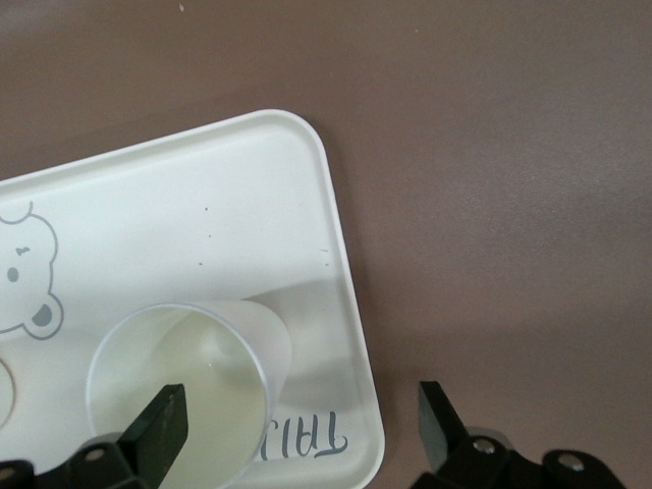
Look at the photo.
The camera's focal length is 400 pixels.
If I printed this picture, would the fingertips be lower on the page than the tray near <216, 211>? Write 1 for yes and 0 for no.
1.
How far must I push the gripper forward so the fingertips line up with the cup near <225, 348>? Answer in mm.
Approximately 72 millimeters.
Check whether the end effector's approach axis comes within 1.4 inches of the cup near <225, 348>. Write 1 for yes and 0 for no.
0
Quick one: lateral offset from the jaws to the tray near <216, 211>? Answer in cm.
Should be 5.6 centimeters to the left.
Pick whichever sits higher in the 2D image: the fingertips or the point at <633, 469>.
The fingertips are higher in the 2D image.
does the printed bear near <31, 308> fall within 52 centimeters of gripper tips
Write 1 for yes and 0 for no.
1
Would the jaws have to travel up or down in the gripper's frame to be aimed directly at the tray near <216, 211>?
Shift up.
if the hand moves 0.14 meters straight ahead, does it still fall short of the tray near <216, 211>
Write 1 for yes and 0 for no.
0
